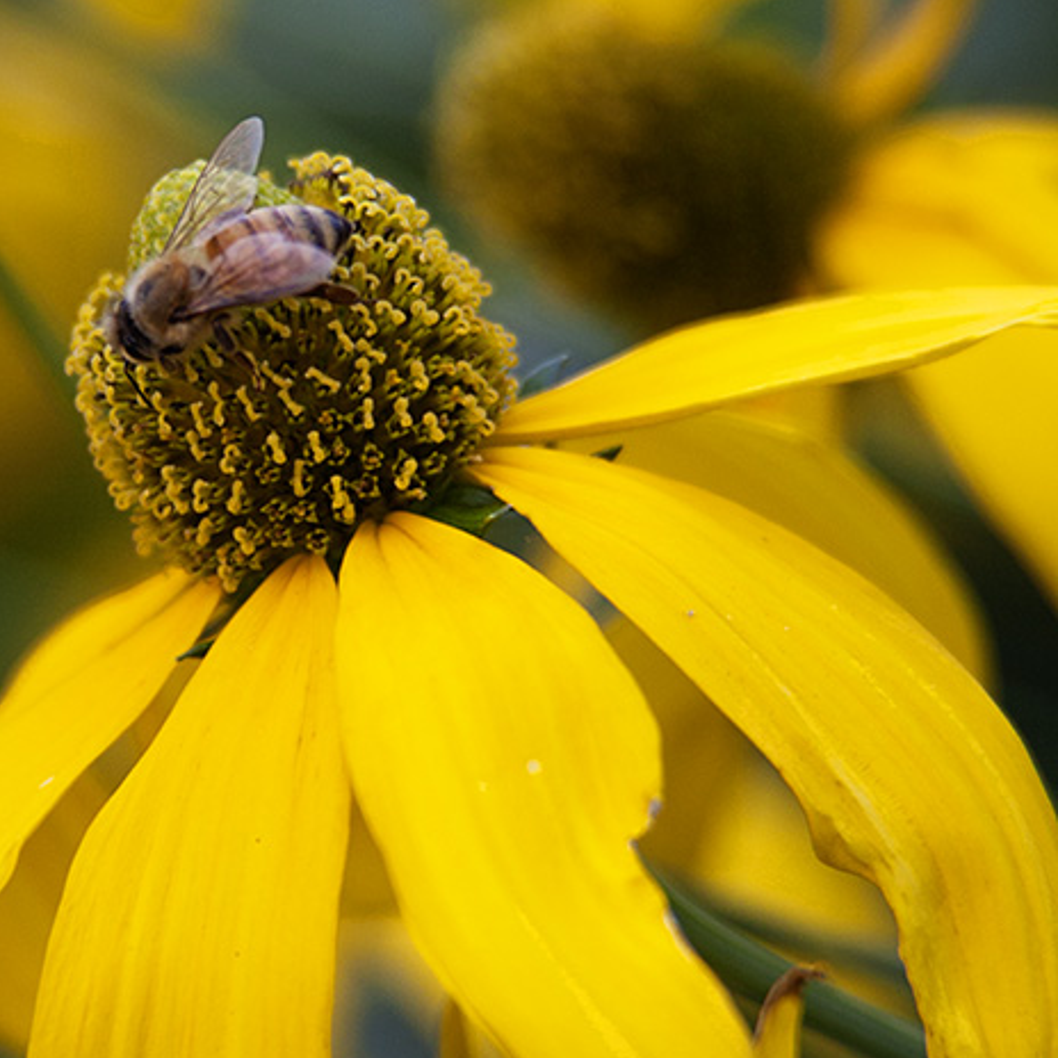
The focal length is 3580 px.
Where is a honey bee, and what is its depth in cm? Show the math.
Pixel: (224, 256)
Opposite edges: (115, 345), (313, 204)
Size in the image = sqrt((313 - 115)^2 + (345 - 204)^2) = 243 px
Real size: about 1.3 cm
Distance from the camera = focal length * real size / size in the image = 3580 * 1.3 / 243 = 19.2 cm
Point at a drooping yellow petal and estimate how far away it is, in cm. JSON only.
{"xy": [197, 1034], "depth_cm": 16.5}
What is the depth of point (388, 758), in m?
0.168
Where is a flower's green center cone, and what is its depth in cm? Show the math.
Pixel: (295, 393)
Opposite edges: (115, 495), (482, 283)
Size in the image = sqrt((482 - 115)^2 + (495 - 283)^2) = 424 px
Real size: about 2.3 cm
Distance from the camera = focal length * real size / size in the image = 3580 * 2.3 / 424 = 19.4 cm
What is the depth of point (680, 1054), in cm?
15.3
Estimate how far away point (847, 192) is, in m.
0.235
